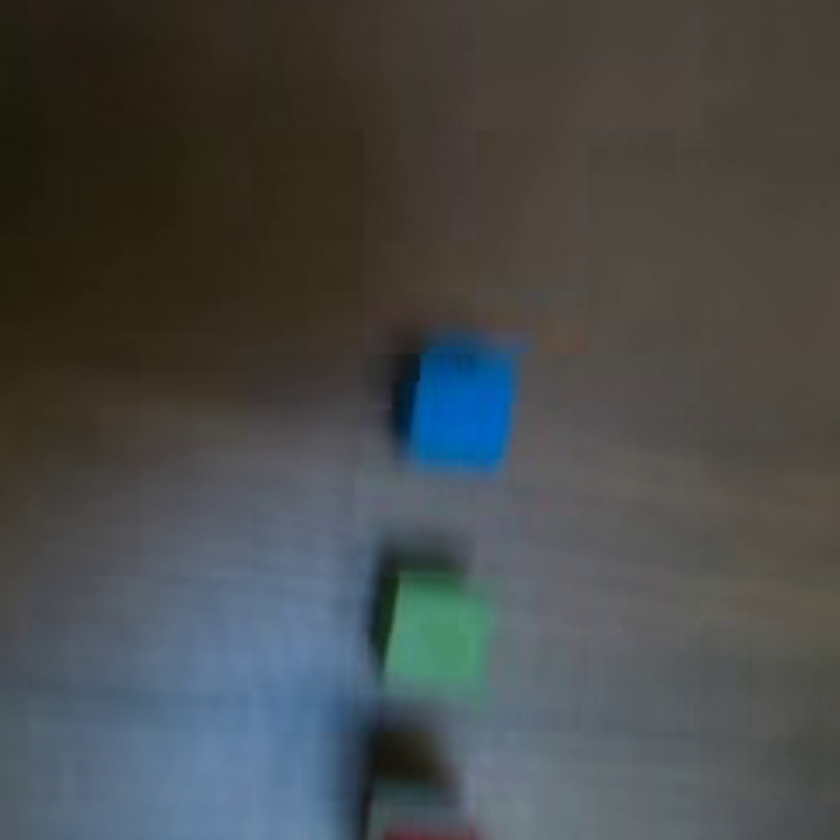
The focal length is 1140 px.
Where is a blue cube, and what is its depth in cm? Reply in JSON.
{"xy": [460, 404], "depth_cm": 31.1}
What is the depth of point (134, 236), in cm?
32.2
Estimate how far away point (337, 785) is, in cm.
31.1
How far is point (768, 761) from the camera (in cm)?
34.0
